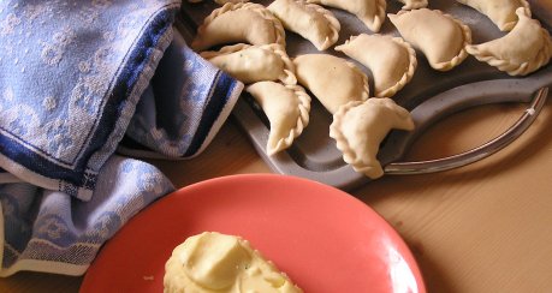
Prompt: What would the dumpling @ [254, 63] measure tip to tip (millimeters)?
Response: 77 mm

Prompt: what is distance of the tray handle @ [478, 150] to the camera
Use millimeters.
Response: 764 mm

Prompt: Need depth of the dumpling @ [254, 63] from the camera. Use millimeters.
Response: 810 mm

